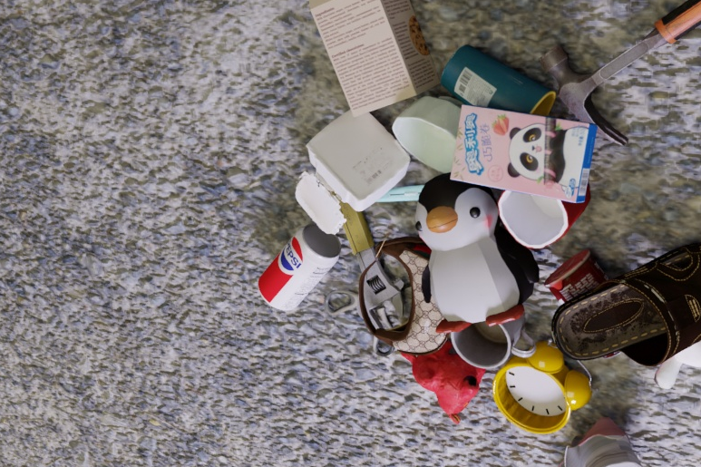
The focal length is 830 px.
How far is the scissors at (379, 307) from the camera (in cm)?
121.0
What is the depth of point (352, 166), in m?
1.04
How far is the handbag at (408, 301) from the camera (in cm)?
113.5
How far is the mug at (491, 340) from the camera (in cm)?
110.6
